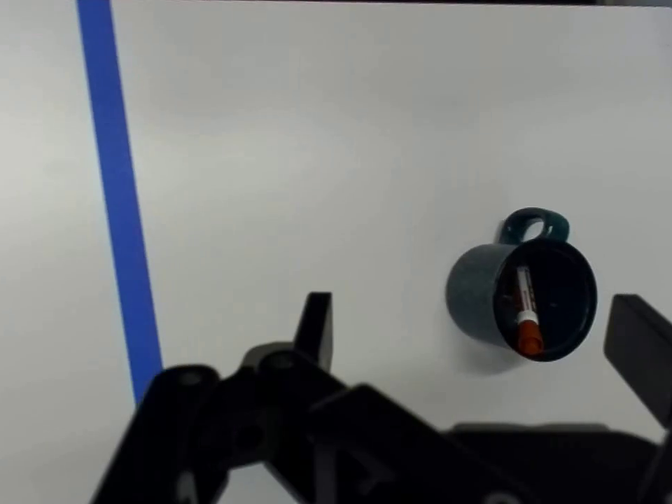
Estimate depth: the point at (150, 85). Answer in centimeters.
42.0 cm.

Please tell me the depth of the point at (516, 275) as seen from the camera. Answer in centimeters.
46.9 cm.

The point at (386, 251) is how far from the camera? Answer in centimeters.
47.5 cm.

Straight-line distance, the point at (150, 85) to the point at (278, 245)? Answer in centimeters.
16.2 cm.

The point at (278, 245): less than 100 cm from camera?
Yes.

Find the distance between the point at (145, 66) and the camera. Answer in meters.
0.419 m.

